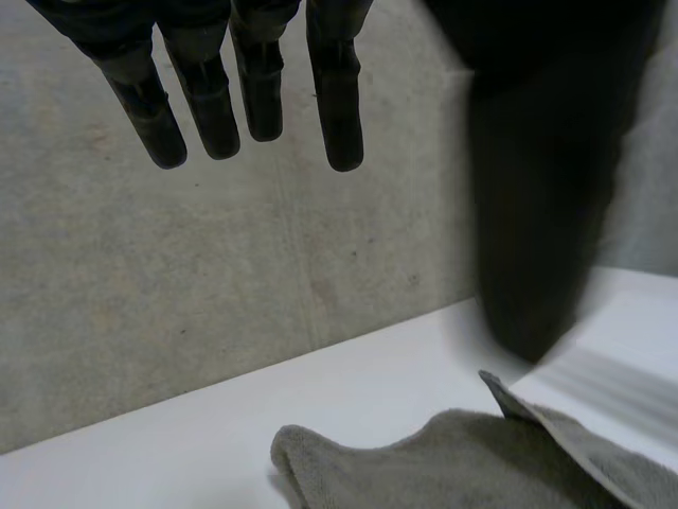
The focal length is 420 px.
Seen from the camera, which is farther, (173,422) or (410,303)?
(410,303)

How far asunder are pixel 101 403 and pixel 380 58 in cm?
71.2

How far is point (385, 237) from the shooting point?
76.1 centimetres

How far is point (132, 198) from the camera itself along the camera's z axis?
0.60m

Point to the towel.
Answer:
[477,461]

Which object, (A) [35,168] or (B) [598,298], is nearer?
(A) [35,168]

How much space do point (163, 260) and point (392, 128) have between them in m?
0.44

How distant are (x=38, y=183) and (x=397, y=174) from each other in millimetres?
549

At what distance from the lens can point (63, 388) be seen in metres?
0.60

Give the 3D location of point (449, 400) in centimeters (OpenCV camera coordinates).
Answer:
(14.7, 19.1, 55.6)

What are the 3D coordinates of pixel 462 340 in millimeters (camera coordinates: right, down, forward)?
(205, 139, 697)

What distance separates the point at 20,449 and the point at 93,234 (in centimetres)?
32.2

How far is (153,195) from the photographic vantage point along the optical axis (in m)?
0.61

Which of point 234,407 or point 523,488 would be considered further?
point 234,407

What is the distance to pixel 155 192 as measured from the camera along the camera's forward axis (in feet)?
2.00

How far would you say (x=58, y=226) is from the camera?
1.867 feet

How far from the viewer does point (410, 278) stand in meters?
0.79

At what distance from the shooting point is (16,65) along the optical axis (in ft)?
1.73
